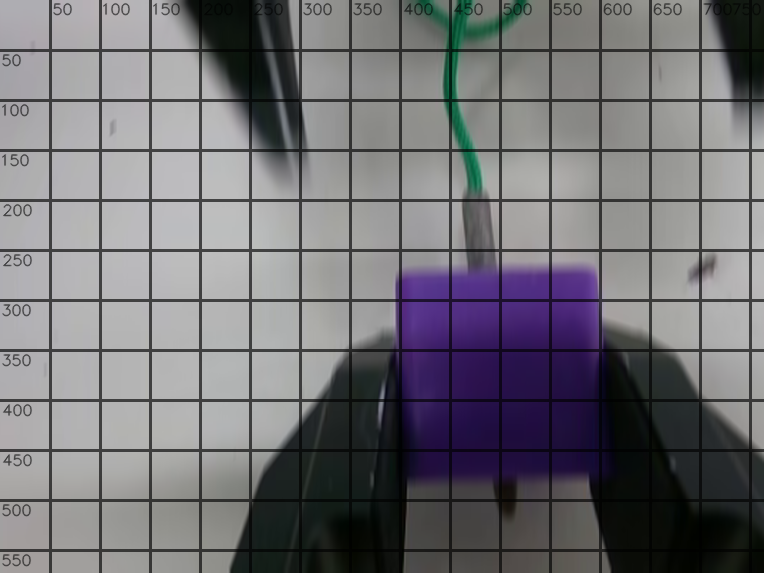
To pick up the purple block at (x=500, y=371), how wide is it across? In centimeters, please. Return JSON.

{"result_cm": 2.8}

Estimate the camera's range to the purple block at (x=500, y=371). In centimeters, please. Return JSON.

{"result_cm": 7.6}

